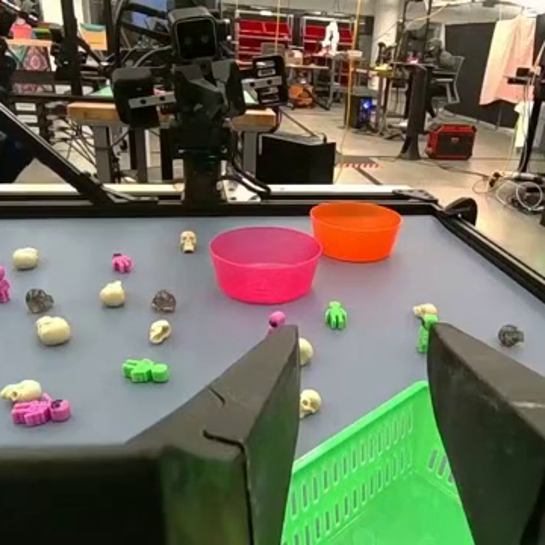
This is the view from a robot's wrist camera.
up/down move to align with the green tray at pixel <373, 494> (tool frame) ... Down 6.2 inches
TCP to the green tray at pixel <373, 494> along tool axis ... 4.6 inches
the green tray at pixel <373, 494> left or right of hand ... Right
